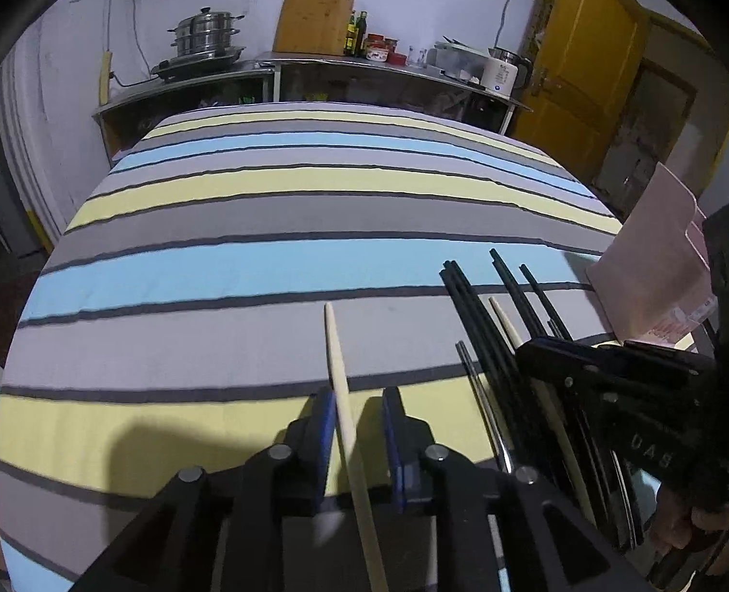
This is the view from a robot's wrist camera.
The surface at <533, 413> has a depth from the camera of 13.4 cm.
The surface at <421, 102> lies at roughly 129.7 cm from the camera.
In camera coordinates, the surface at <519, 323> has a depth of 17.3 cm.
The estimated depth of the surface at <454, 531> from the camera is 4.6 cm.
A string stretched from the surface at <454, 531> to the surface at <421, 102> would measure 166.9 cm.
